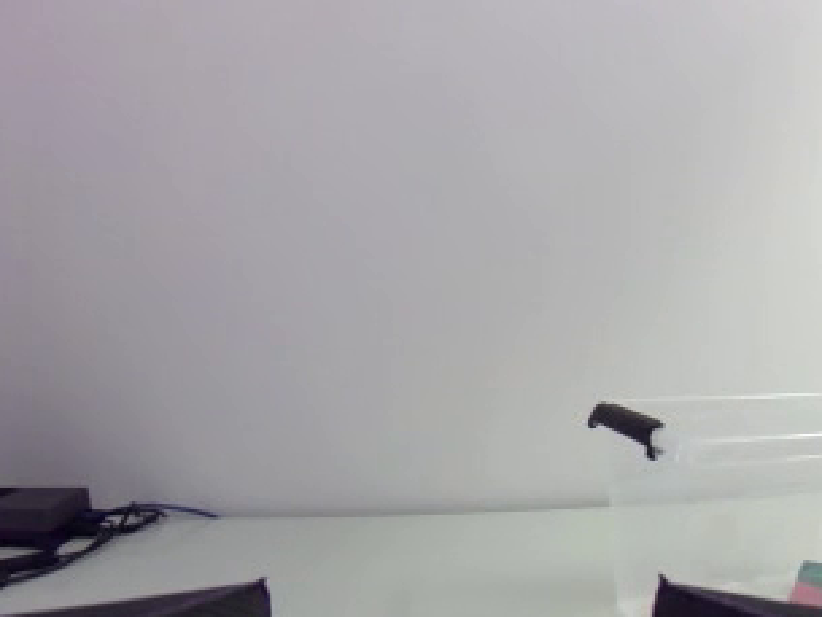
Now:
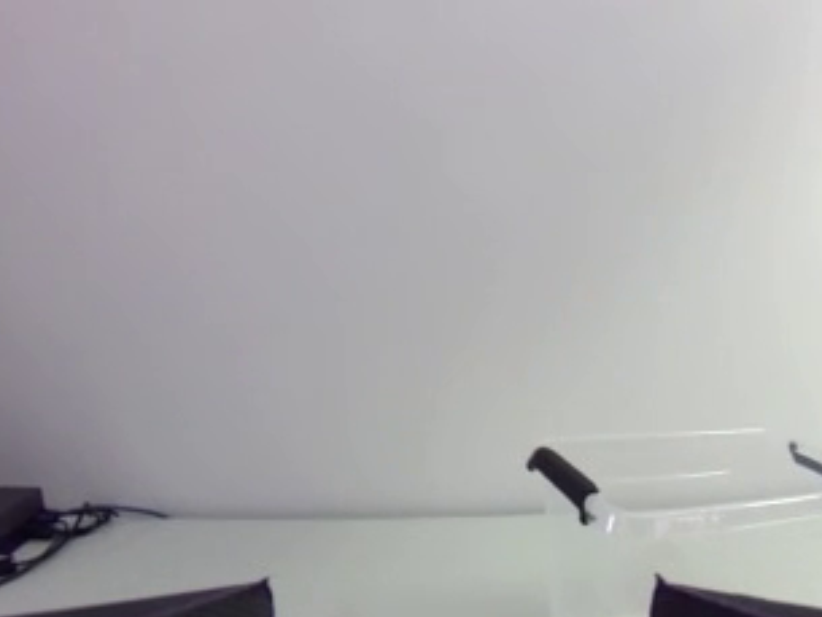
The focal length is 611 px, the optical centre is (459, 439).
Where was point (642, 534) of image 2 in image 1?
[711, 466]
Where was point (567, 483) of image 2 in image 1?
[630, 427]
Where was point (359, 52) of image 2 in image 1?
[400, 54]
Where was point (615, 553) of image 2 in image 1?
[683, 492]
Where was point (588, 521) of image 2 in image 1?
[656, 455]
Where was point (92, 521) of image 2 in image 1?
[139, 520]
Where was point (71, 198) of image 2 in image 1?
[121, 199]
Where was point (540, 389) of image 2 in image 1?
[592, 378]
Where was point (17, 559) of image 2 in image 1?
[60, 552]
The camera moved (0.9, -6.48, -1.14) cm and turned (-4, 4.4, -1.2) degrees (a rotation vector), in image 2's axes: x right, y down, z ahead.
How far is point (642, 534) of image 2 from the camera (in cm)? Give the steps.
In image 1: (711, 466)
Lens distortion: too large to triangulate
Estimated depth ≈ 35.8 cm
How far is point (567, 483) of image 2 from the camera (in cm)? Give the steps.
In image 1: (630, 427)
Lens distortion: small
Without the rotation = (630, 427) rotated by (4, -4.4, 1.2) degrees = (582, 388)
Disparity in y = 388 − 483 = -95 px
Pixels from centre = 388 − 439 = -51 px
Depth = (focal length × move down − pixels from centre × move ahead) / disparity = (611 × (-6.48) − (-51) × (-1.14)) / (-95) = (-3959.28 − 58.14) / (-95) = -4017.42 / (-95) = 42.3 cm
